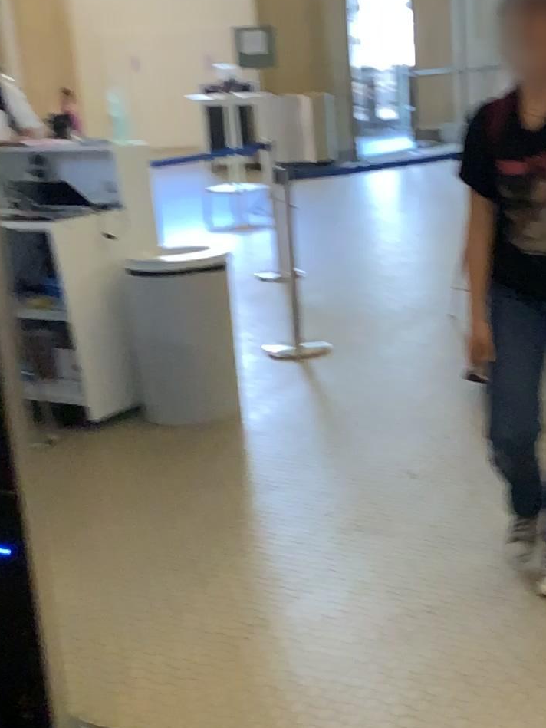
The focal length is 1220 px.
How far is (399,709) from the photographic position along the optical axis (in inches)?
113

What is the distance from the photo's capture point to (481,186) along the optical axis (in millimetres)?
3218

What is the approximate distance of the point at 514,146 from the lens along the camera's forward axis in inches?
123

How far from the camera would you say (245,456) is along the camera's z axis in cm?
474

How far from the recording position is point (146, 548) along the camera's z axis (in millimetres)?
3944

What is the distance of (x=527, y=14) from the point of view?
9.91 ft

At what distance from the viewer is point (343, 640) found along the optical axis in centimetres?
323

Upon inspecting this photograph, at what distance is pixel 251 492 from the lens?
14.4ft

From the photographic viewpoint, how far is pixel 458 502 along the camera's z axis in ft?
13.6

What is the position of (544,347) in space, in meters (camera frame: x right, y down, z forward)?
(0.74, -0.04, 3.30)
